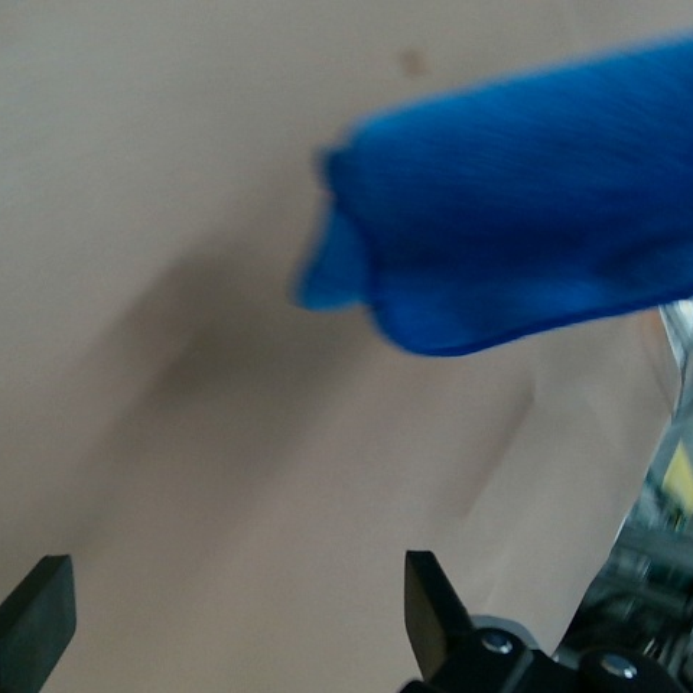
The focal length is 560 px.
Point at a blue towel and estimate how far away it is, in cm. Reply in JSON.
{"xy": [506, 210], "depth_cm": 21.7}
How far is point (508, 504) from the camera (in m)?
0.664
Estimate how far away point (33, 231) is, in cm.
35.3
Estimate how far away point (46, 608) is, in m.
0.133
